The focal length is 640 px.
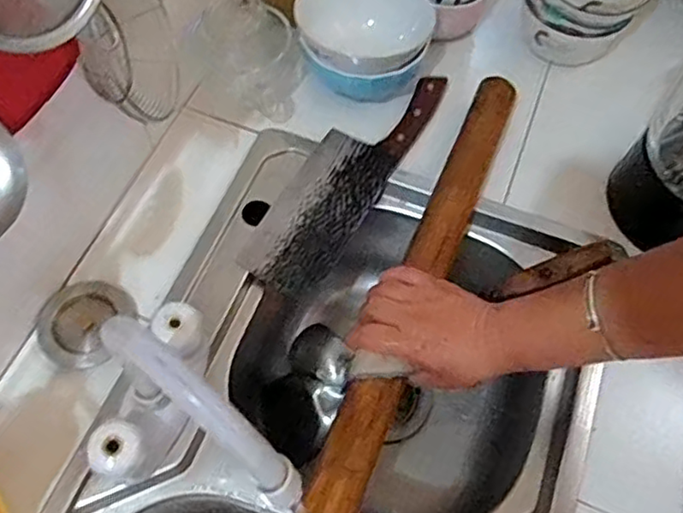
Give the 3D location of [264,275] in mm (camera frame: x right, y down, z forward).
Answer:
(-75, 18, 632)

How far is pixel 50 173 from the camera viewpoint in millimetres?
626

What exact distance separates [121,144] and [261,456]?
1.472 feet

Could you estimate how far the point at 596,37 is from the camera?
68.3cm

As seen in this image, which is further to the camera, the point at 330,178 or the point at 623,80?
the point at 623,80

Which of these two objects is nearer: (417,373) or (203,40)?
(417,373)

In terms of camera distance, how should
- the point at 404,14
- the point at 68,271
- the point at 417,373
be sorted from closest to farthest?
the point at 417,373
the point at 68,271
the point at 404,14

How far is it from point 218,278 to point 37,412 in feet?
0.65

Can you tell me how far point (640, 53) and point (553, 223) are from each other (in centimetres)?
25.7

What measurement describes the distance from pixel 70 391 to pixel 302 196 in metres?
0.29

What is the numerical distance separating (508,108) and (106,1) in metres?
0.40

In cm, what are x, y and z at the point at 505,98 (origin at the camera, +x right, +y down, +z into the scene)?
(17.0, -16.5, 66.5)

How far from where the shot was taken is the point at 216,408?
1.072 ft

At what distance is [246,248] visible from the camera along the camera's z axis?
644 millimetres

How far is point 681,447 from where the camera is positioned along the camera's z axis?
558 mm

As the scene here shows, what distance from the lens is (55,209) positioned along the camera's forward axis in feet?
2.06

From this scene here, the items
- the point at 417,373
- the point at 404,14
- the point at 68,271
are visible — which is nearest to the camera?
the point at 417,373

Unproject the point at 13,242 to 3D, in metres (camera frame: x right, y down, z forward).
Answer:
(-0.311, -0.013, 0.605)

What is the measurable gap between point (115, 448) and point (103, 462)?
0.52 inches

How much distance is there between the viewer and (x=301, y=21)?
2.316 feet

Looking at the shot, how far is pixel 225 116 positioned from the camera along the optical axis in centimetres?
71.3

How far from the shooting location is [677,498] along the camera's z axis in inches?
21.32

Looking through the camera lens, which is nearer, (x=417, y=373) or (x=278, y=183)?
(x=417, y=373)
